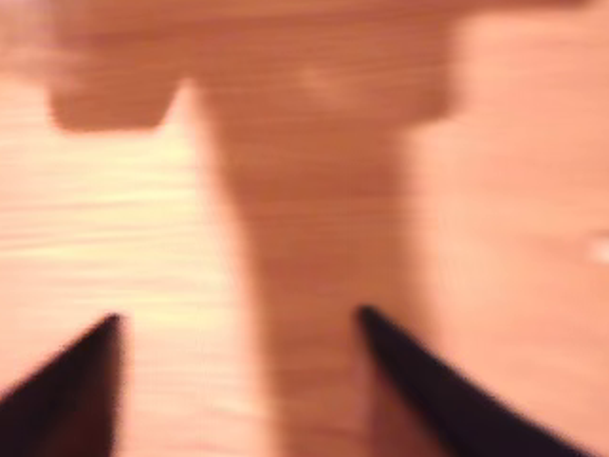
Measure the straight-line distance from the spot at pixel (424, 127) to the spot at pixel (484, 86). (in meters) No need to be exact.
0.02 meters

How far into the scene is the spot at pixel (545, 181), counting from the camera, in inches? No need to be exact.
11 inches

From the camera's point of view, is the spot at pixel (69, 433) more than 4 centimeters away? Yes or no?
yes

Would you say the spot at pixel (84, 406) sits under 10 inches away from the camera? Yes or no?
yes

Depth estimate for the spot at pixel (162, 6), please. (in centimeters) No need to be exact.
25 centimeters

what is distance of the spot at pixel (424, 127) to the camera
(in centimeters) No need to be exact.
26 centimeters

